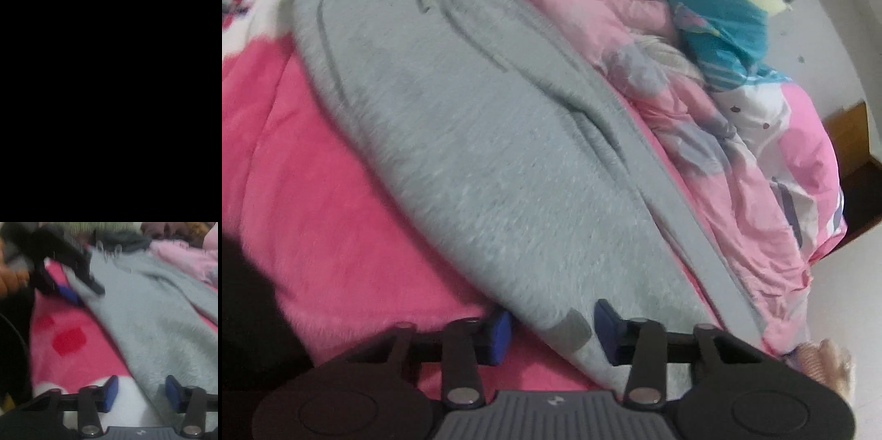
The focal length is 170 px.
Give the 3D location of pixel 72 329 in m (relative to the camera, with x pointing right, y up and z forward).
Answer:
(-0.051, 0.003, 0.238)

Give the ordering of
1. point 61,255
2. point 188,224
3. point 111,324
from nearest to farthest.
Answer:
point 61,255, point 111,324, point 188,224

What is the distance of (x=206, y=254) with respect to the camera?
0.68m

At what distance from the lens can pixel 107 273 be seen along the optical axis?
15.91 inches

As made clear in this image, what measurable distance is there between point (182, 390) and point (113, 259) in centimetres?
51.8

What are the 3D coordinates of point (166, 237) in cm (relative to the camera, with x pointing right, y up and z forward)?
(31.3, 55.9, 87.9)

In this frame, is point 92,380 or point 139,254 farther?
point 139,254

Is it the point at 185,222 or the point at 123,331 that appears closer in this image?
the point at 123,331

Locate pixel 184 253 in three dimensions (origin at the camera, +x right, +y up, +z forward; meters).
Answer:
(0.293, 0.325, 0.616)

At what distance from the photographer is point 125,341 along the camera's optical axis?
207 millimetres

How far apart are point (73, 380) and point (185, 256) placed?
655 millimetres

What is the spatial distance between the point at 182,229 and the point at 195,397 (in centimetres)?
111.7

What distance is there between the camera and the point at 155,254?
0.66m

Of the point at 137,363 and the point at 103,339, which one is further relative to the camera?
the point at 103,339

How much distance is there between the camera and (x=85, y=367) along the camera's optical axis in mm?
188

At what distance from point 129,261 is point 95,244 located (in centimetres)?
20.3

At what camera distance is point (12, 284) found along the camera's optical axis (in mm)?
188

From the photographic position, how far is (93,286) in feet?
0.79

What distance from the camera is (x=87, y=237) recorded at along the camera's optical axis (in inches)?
26.71

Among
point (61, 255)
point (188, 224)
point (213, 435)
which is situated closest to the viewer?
point (213, 435)

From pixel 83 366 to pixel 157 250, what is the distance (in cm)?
63.6

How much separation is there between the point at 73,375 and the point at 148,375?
78 mm

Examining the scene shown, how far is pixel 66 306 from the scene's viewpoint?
28.0 centimetres
